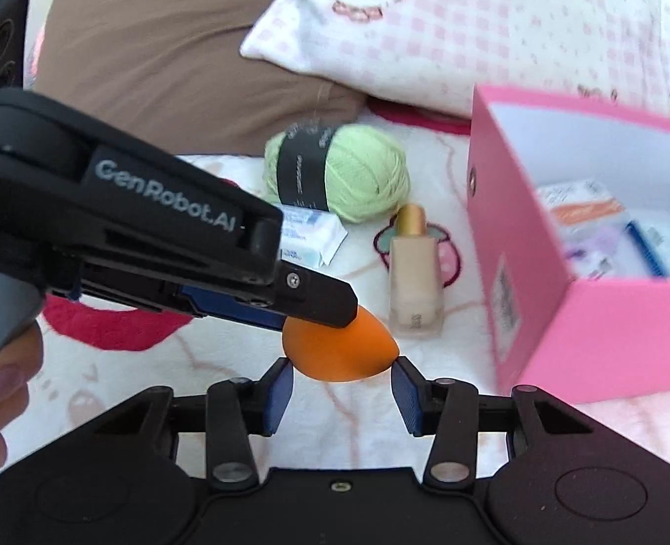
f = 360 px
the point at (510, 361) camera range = 16.8 cm.
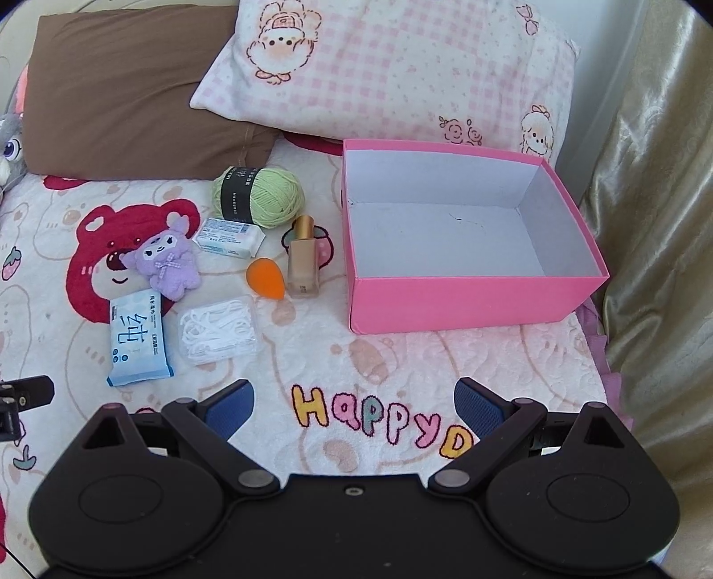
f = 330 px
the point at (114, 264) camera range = 37.9 cm.
